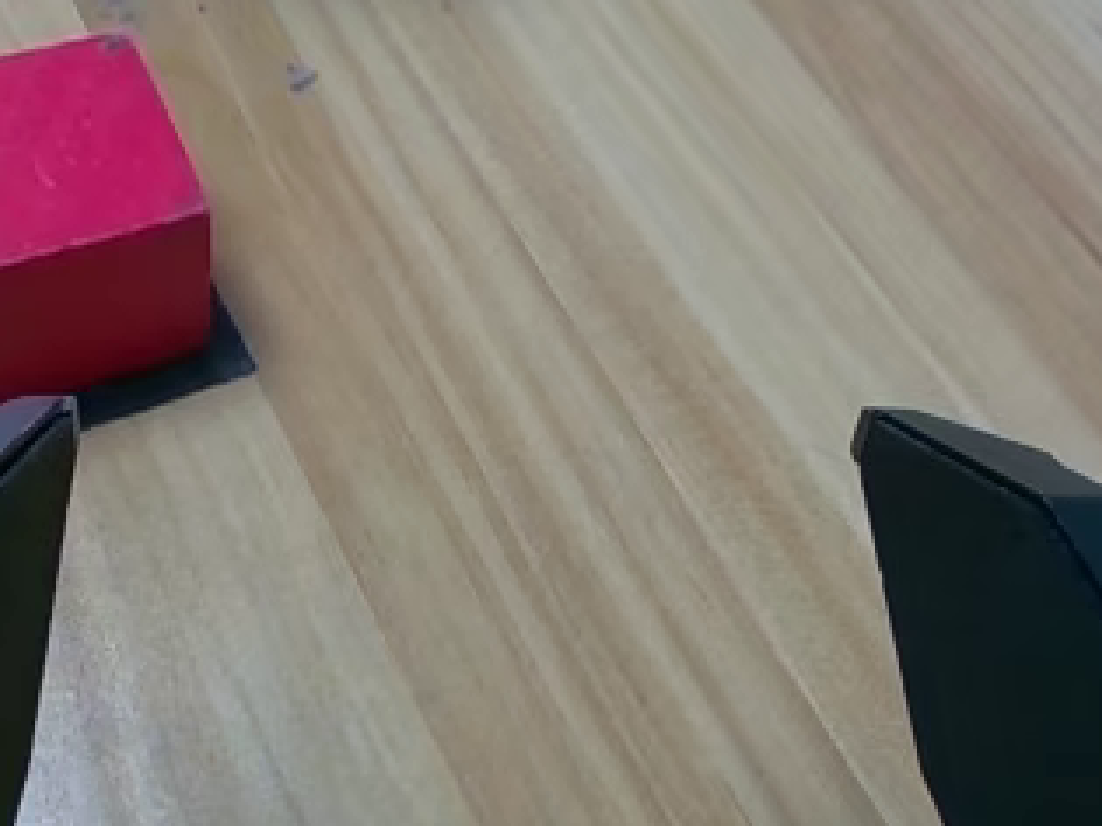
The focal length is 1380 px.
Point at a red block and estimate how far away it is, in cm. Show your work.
Position in the image: (64, 208)
Endpoints: (17, 57), (114, 376)
Span in pixels = sqrt((114 - 17)^2 + (376 - 57)^2) = 333 px
True span: about 5.3 cm
Distance from the camera = focal length * true span / span in pixels = 1380 * 5.3 / 333 = 22.0 cm
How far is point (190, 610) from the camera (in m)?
0.216
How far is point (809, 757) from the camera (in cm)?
21.3
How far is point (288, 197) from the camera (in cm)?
26.0
